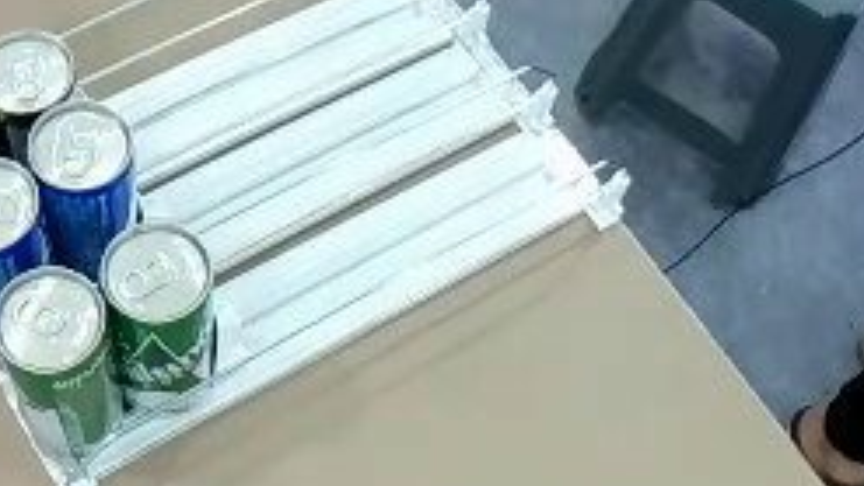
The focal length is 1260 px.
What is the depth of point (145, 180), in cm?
73.2
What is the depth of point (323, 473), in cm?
68.2
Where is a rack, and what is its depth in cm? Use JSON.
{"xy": [358, 155], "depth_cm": 76.8}
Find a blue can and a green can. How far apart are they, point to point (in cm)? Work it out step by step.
Blue can: at (78, 145), depth ~ 58.4 cm
Green can: at (155, 270), depth ~ 56.5 cm
Gap in the image plane ~ 7.5 cm
Depth gap = 58.4 - 56.5 = 1.9 cm
Distance = sqrt(gap in the image plane**2 + depth gap**2) = sqrt(7.5**2 + 1.9**2) = 7.7 cm
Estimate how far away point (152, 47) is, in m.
0.781
